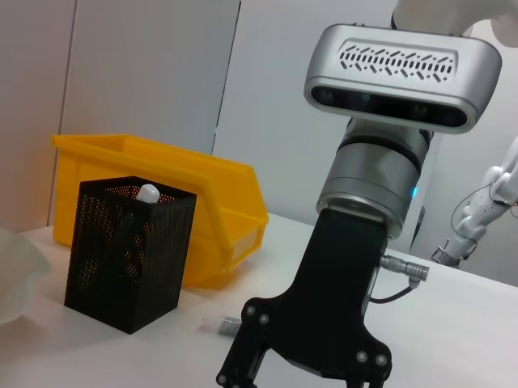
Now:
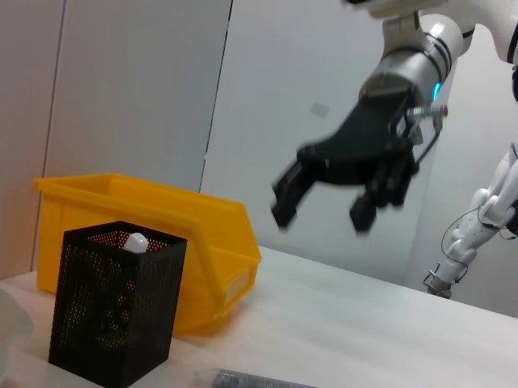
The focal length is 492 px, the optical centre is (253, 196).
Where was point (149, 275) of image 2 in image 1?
[160, 224]
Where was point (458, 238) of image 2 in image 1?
[468, 215]
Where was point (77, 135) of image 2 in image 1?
[92, 95]
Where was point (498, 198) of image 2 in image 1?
[510, 175]
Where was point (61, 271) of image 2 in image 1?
[77, 219]
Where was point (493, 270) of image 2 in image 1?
[502, 248]
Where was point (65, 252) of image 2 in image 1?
[82, 201]
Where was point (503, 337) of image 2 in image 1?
[503, 303]
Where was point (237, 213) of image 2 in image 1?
[246, 175]
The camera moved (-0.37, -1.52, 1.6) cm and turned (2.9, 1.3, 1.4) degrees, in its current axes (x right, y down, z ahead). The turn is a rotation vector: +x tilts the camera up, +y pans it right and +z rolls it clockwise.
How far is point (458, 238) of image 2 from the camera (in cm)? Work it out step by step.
Same point in image 1: (468, 215)
Lens distortion: small
With the camera's turn undone = (468, 215) rotated by (-2.9, -1.3, -1.4) degrees = (456, 235)
Parallax in y = 235 - 238 = -3 px, too small to triangulate
Depth ≈ 199.4 cm
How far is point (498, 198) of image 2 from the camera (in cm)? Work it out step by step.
Same point in image 1: (510, 175)
Lens distortion: small
With the camera's turn undone = (510, 175) rotated by (-2.9, -1.3, -1.4) degrees = (495, 194)
Parallax in y = 194 - 198 = -4 px, too small to triangulate
Depth ≈ 184.4 cm
